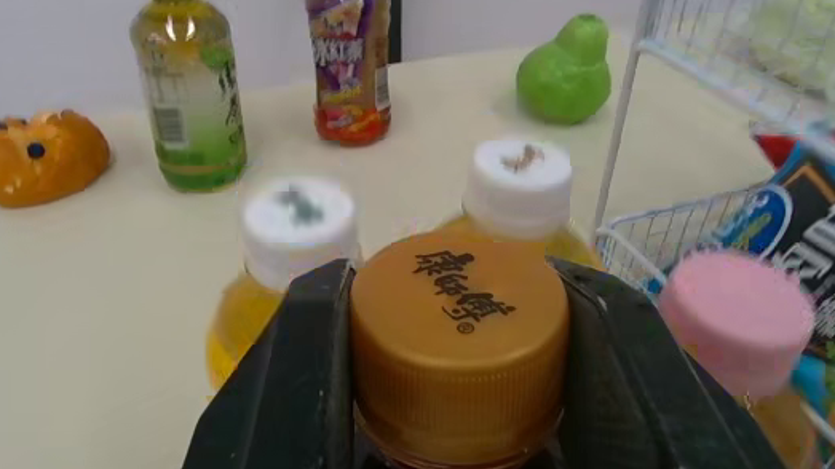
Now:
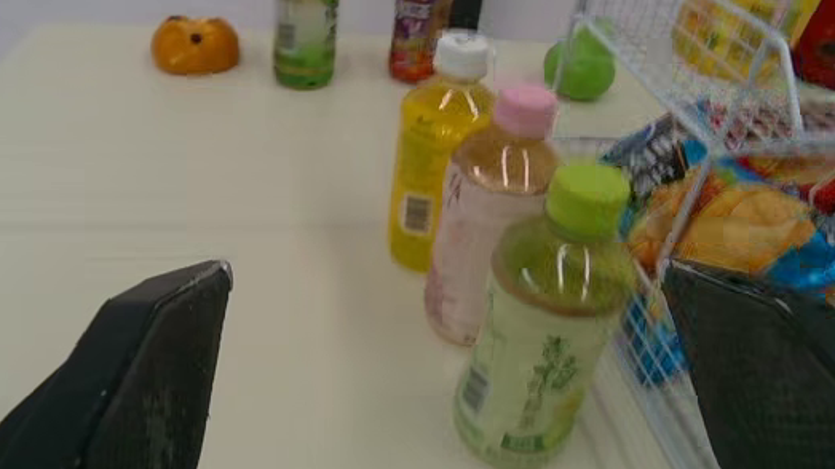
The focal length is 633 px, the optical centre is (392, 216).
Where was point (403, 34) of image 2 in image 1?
[331, 84]
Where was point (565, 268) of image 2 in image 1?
out of view
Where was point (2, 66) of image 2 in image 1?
out of view
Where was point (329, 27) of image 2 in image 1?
[229, 100]
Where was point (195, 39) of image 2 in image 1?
[35, 152]
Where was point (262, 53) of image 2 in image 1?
[141, 144]
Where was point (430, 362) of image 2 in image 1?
out of view
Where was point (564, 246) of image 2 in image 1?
out of view
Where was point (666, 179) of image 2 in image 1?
out of view
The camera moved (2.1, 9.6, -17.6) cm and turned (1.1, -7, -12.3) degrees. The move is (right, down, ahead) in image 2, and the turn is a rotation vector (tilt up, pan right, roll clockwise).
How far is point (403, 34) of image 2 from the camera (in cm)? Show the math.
In image 1: (331, 84)
Lens distortion: small
Without the rotation = (331, 84) rotated by (-1.1, 7, 12.3) degrees = (436, 95)
Disparity in y = 95 − 34 = 61 px
Pixels from centre = 95 − 216 = -121 px
Depth = (focal length × move down − pixels from centre × move ahead) / disparity = (633 × 9.6 − (-121) × (-17.6)) / 61 = (6076.8 − 2129.6) / 61 = 3947.2 / 61 = 64.7 cm
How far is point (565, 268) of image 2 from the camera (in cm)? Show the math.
In image 1: out of view, so can't triangulate
Depth by eye ≈ 24.3 cm
